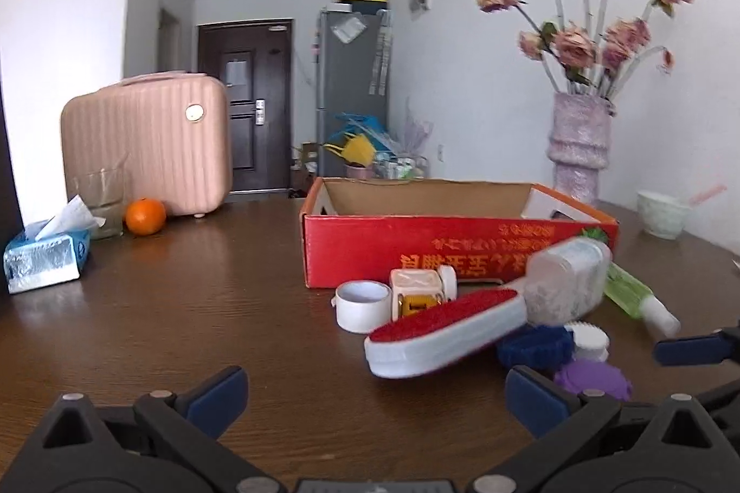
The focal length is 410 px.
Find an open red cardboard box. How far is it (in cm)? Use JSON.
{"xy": [456, 255], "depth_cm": 36.2}
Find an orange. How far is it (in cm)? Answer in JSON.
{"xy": [145, 217], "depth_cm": 51.7}
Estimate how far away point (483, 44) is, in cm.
149.2
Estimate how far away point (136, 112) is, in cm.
52.3
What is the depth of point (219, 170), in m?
0.60
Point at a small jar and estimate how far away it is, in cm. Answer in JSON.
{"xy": [418, 293], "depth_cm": 30.4}
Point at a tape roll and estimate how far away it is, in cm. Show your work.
Position in the image: (361, 304)
Endpoints: (334, 307), (391, 307)
Span in pixels = 391 - 334 = 57 px
Actual span ≈ 4.2 cm
Depth = focal length · actual span / span in pixels = 410 · 4.2 / 57 = 30.2 cm
